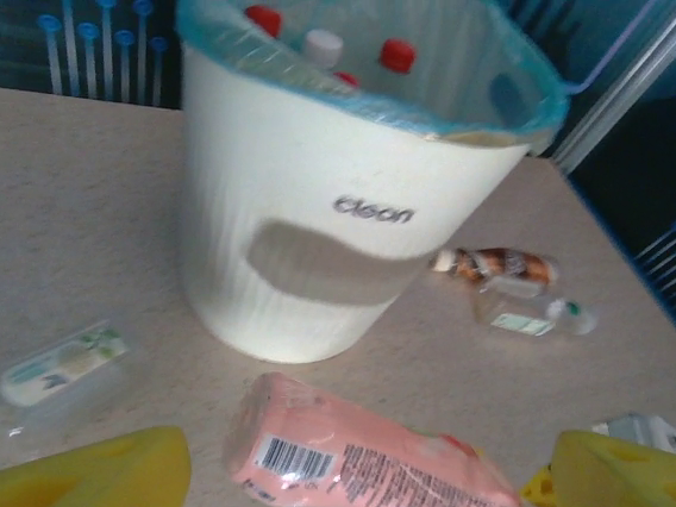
Operator: Suppose the picture were reflected as in a mirror. Where would the white cap near x=323, y=47 sit relative to the gripper, right or left?
(a) right
(b) left
Robot: (a)
Operator: Plotting raw top-origin pixel (x, y) centers on a standard y-up chart, which point sits nearer the chart's top, the white cap near x=323, y=47 or the pink bottle near x=305, y=448?
(a) the white cap
(b) the pink bottle
Robot: (b)
Operator: For a time-of-flight sensor at the lens, would the pink bottle near x=305, y=448 or the white cap near x=323, y=47 return its echo later? Select the white cap near x=323, y=47 or the pink bottle near x=305, y=448.
(a) the white cap
(b) the pink bottle
Robot: (a)
